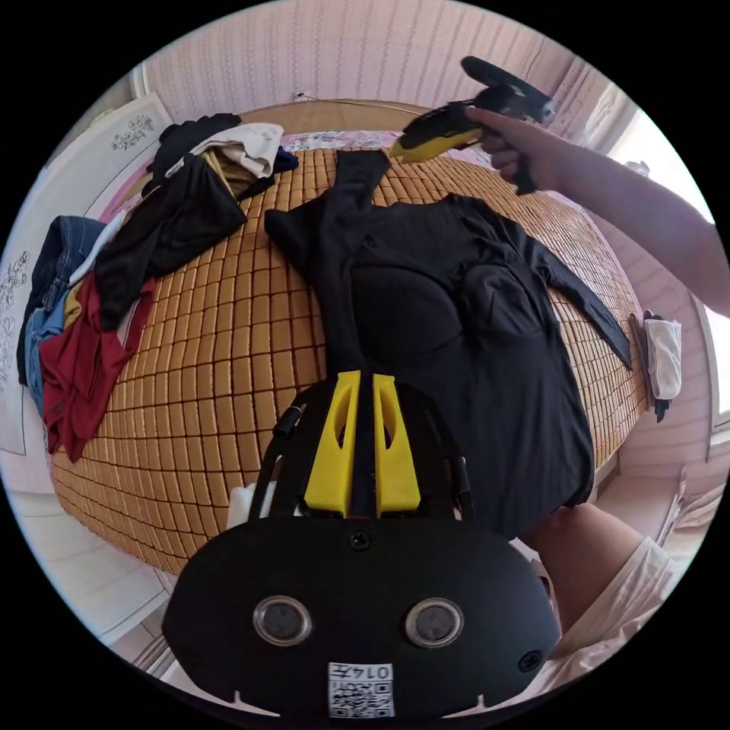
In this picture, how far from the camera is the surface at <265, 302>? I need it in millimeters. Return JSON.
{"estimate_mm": 228}
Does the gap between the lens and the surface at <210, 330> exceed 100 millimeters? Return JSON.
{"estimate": true}
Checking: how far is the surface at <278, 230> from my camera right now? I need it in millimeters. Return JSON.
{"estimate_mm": 240}
